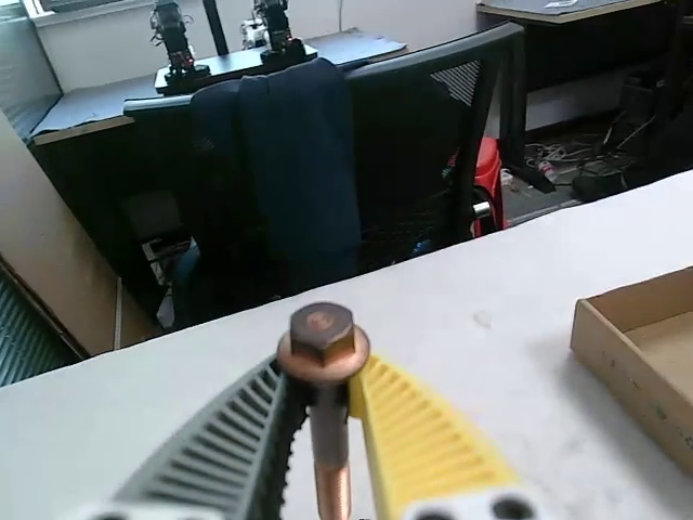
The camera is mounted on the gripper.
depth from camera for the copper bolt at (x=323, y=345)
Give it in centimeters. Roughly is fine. 11
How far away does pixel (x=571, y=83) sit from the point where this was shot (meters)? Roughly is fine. 2.49
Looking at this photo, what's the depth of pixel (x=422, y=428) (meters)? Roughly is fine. 0.10
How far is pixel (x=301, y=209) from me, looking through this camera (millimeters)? 726
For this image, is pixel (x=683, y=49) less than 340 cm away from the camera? Yes.
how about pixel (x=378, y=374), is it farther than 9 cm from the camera Yes.
